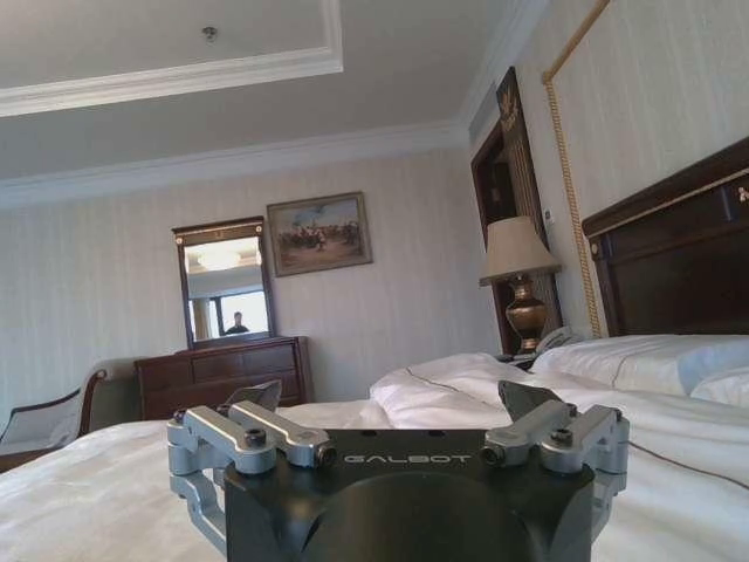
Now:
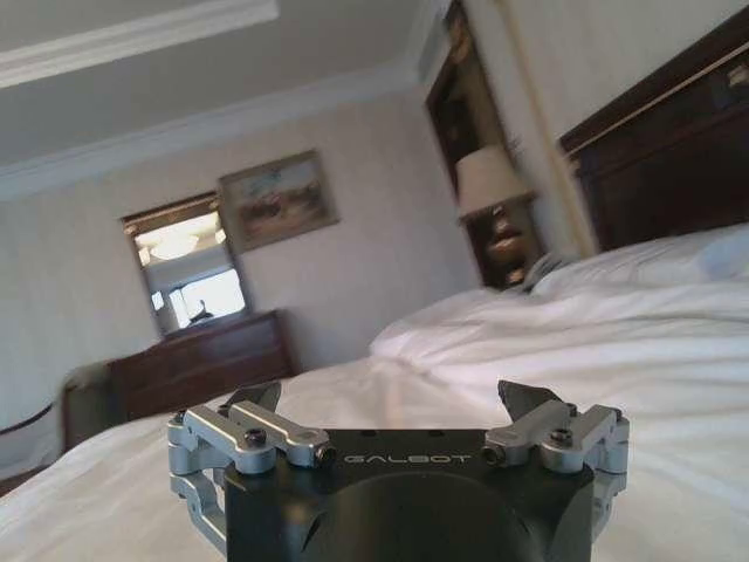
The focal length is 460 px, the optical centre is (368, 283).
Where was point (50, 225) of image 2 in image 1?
[111, 226]
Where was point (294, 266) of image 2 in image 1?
[323, 298]
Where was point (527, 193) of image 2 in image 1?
[550, 266]
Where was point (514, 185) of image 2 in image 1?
[539, 256]
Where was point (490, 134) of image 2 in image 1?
[525, 203]
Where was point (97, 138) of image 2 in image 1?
[166, 155]
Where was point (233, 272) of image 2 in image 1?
[264, 294]
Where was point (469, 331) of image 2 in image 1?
[435, 397]
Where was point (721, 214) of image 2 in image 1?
[722, 321]
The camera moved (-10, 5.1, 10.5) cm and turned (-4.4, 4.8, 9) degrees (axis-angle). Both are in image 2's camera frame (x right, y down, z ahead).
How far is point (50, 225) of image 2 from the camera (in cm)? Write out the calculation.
Same point in image 1: (111, 226)
Lens distortion: small
With the camera's turn undone = (111, 226) rotated by (4.4, -4.8, -9) degrees = (46, 233)
Disparity in y = 233 − 225 = 8 px, too small to triangulate
Depth by eye ≈ 338.1 cm
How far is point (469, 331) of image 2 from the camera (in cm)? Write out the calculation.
Same point in image 1: (435, 397)
Lens distortion: small
With the camera's turn undone = (435, 397) rotated by (4.4, -4.8, -9) degrees = (409, 351)
Disparity in x = 409 − 469 = -60 px
Pixels from centre = 409 − 368 = 41 px
Depth = (focal length × move right − pixels from centre × move ahead) / disparity = (460 × (-10) − 41 × 10.5) / (-60) = (-4600 − 430.5) / (-60) = -5030.5 / (-60) = 83.8 cm
